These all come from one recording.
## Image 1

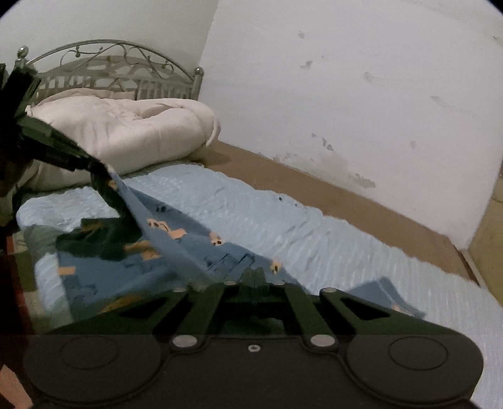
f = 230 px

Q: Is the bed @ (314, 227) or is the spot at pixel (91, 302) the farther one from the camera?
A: The bed @ (314, 227)
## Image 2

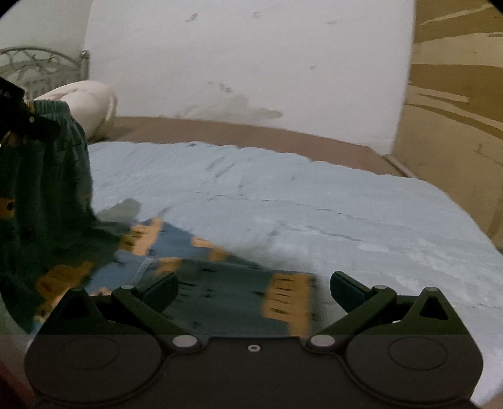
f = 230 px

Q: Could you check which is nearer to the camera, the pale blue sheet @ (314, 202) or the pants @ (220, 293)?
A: The pants
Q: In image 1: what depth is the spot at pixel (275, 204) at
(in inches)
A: 26.0 inches
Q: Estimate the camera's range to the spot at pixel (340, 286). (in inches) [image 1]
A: 14.8 inches
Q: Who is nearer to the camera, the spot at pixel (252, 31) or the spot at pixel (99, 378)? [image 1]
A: The spot at pixel (99, 378)
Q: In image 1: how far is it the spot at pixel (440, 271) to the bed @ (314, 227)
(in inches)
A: 16.6 inches
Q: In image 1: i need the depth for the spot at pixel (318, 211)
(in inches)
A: 28.5 inches
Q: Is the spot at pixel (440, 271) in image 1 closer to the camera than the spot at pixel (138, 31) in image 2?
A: Yes
